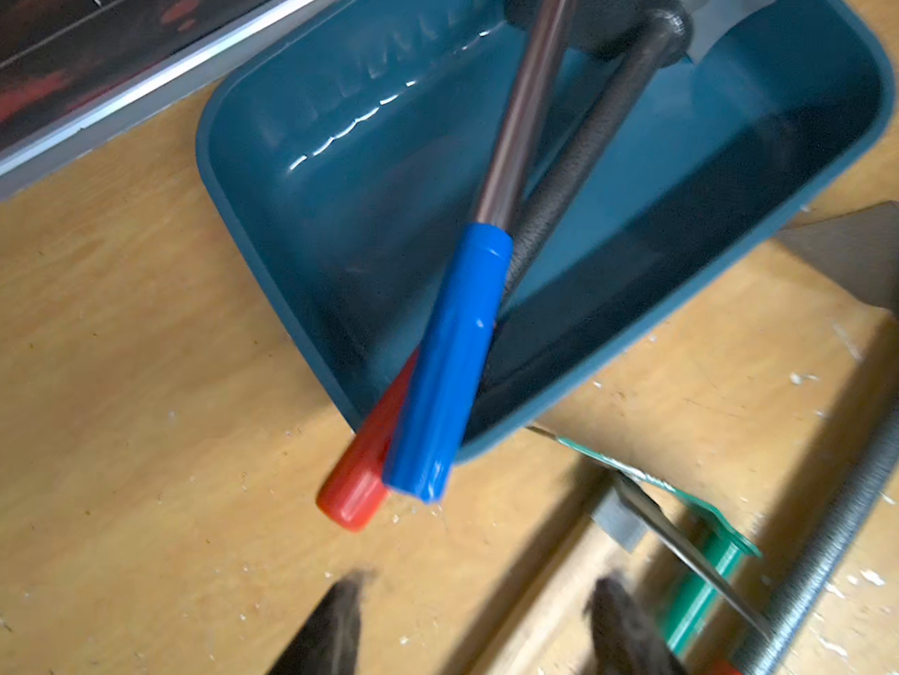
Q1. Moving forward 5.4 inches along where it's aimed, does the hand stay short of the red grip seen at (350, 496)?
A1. no

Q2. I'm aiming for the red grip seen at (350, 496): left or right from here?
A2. left

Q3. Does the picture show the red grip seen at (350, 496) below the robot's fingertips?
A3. no

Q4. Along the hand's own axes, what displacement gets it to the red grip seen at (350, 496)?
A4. left by 1.8 inches, down by 2.2 inches, forward by 3.3 inches

